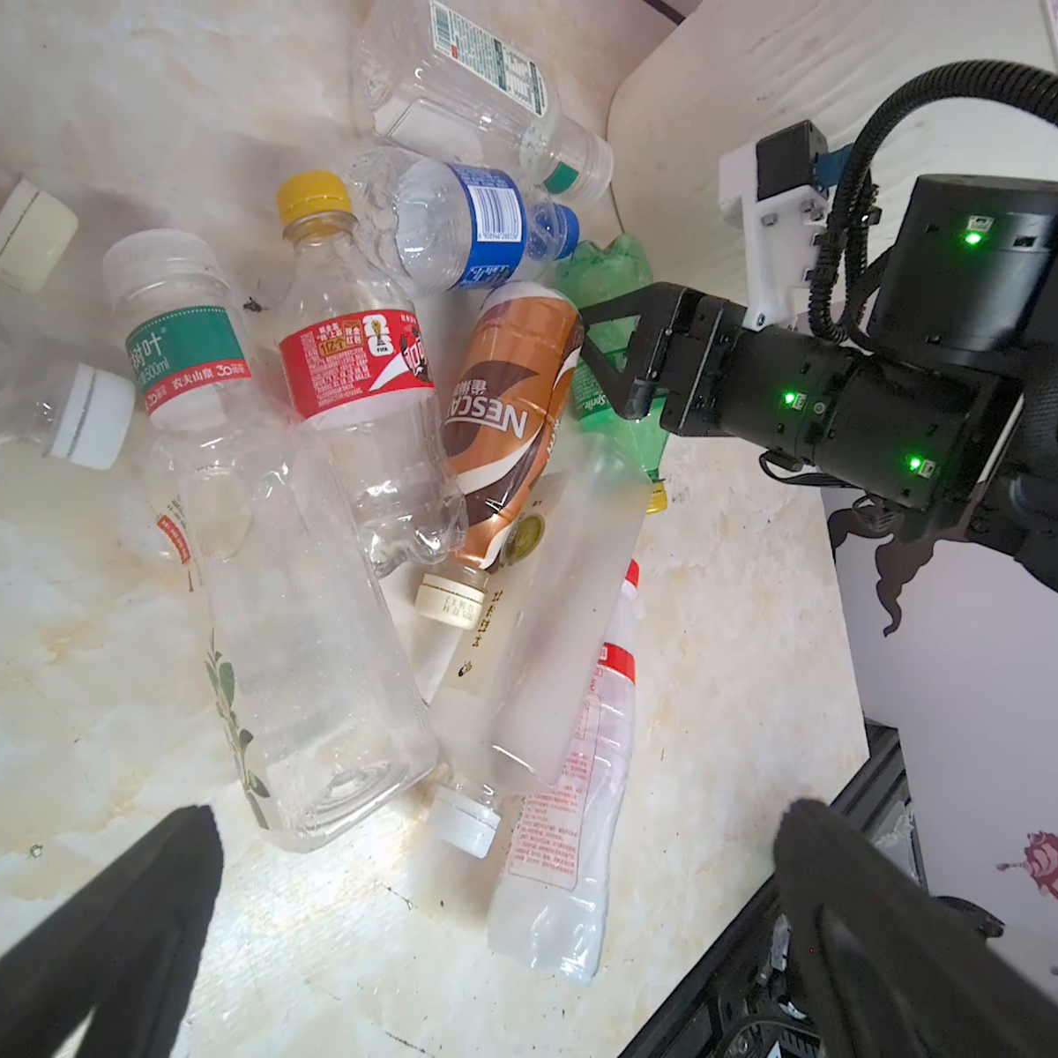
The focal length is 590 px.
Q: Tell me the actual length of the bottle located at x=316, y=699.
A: 0.202 metres
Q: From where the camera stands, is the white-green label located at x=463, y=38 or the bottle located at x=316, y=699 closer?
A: the bottle
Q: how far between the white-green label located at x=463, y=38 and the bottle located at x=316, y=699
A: 0.289 metres
